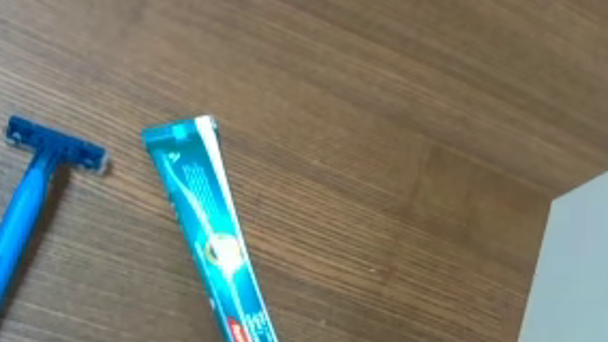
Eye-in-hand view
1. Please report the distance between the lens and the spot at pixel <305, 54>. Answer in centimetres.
38.1 cm or so.
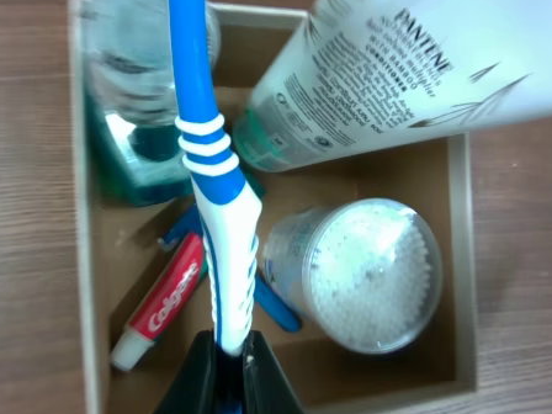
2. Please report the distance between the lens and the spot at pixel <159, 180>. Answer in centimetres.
13.1 cm or so.
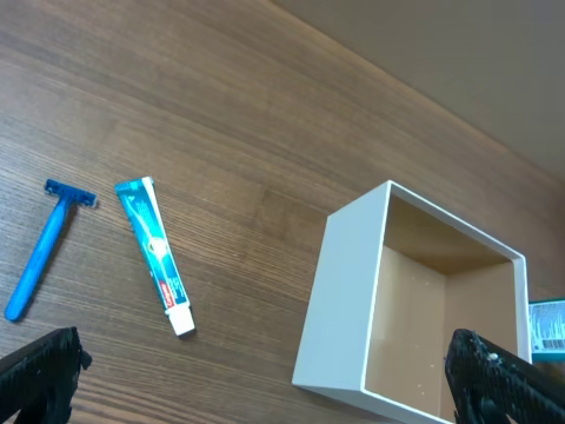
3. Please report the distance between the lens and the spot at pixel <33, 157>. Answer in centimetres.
31.6 cm or so.
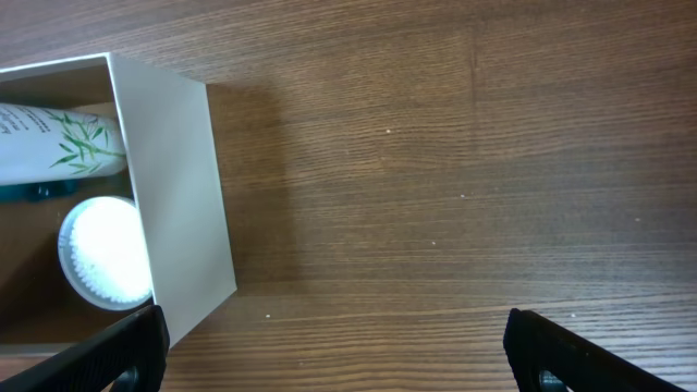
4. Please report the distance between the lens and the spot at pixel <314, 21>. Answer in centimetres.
28.2 cm or so.
